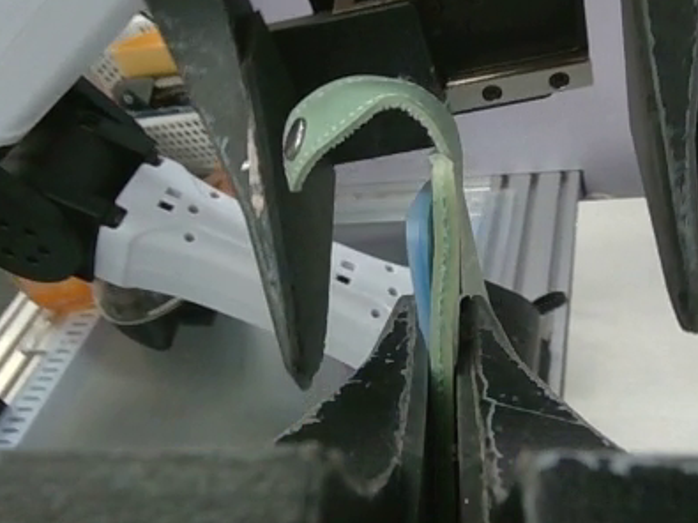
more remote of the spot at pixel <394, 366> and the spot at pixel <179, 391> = the spot at pixel <179, 391>
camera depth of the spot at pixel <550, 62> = 213 mm
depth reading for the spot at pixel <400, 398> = 94 mm
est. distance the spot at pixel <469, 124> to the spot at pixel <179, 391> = 360 mm
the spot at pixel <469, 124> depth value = 730 mm
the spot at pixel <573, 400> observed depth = 553 mm
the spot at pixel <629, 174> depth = 711 mm
